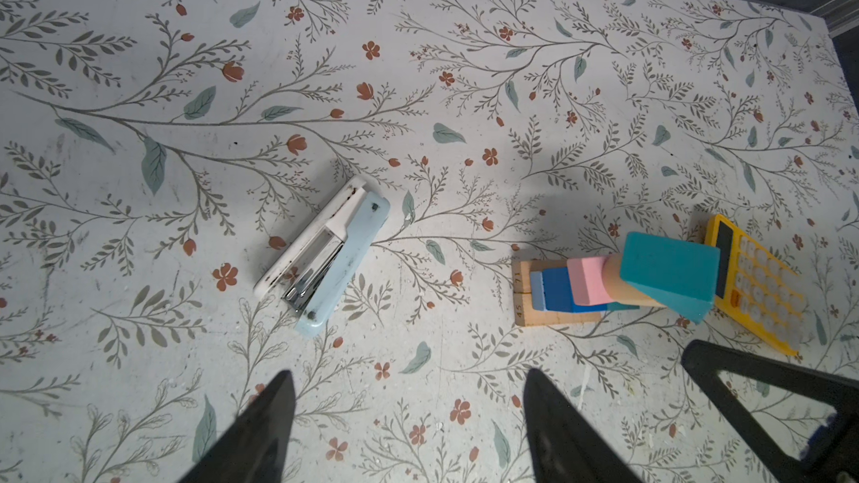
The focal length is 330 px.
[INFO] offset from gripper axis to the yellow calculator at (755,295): 0.355 m right; 0.139 m down
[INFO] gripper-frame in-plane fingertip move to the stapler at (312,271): 0.062 m left; 0.050 m down
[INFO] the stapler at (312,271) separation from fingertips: 0.141 m
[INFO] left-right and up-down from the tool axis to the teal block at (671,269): 0.146 m right; 0.024 m down
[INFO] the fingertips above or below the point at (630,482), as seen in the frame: above
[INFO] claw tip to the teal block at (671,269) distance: 0.169 m
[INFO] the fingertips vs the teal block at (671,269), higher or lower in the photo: lower
